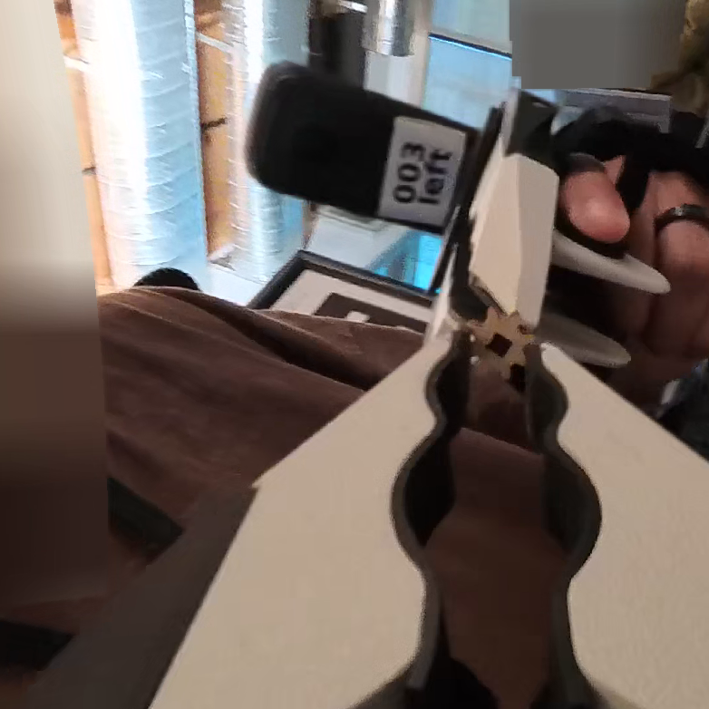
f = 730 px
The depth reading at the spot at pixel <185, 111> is 346 cm.
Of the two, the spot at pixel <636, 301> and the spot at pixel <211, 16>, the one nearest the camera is the spot at pixel <636, 301>.
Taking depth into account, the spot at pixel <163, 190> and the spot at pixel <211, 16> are 114 cm apart.
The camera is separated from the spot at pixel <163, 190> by 350 cm.
